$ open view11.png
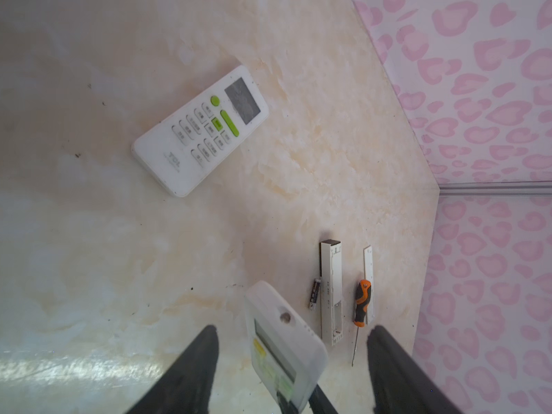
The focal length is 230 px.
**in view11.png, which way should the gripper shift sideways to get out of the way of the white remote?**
Right

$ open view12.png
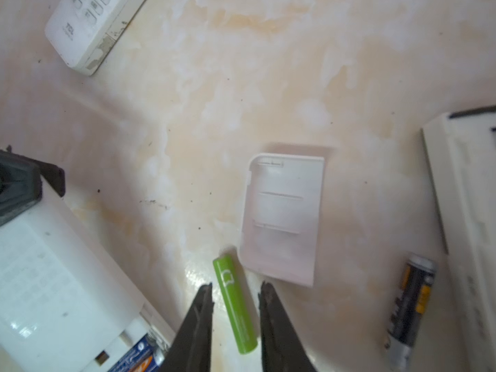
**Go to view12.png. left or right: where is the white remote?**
Left

